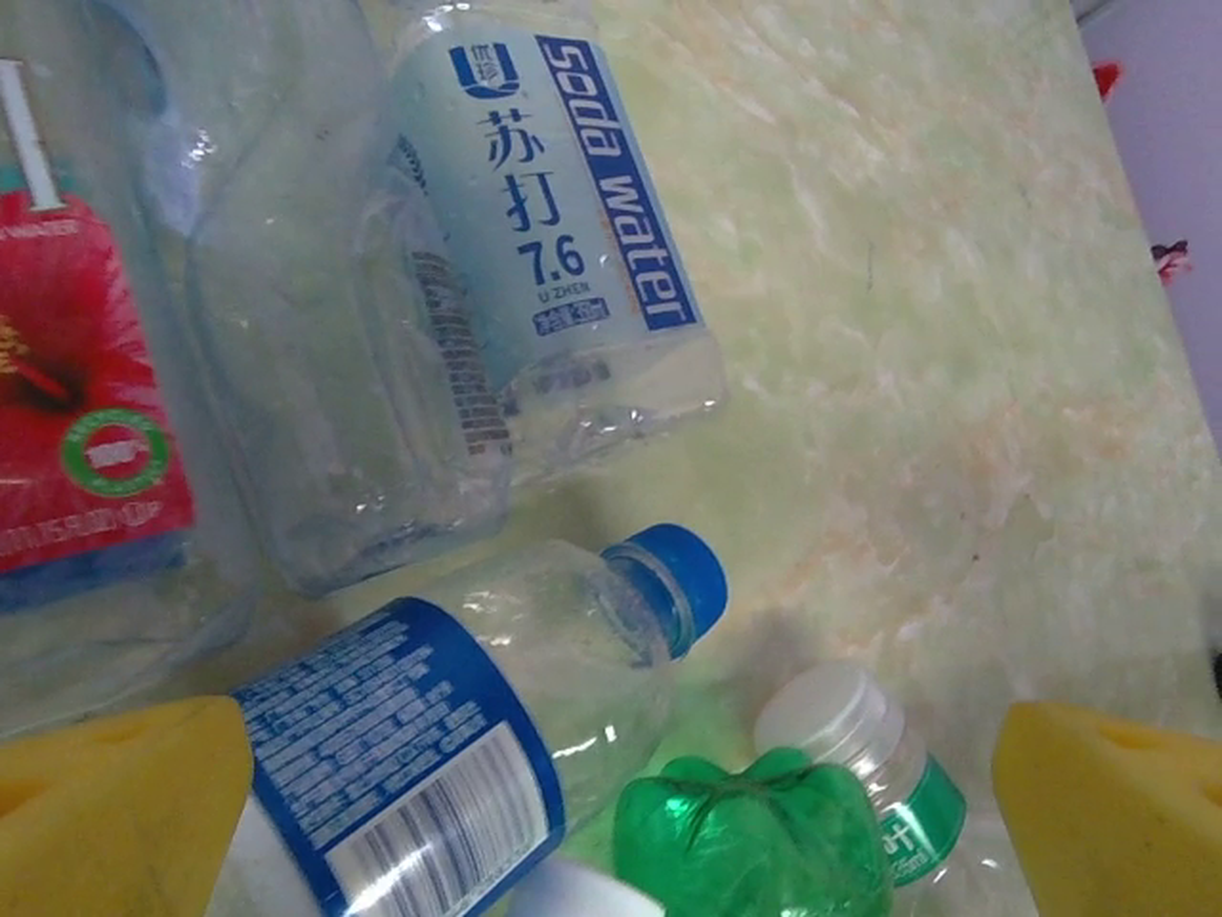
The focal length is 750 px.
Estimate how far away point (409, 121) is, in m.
0.16
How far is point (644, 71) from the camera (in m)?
0.28
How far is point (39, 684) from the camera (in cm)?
9.8
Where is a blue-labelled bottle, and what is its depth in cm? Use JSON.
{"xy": [440, 746], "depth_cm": 11.7}
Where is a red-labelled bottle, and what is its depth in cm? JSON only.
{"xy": [77, 402], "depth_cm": 10.4}
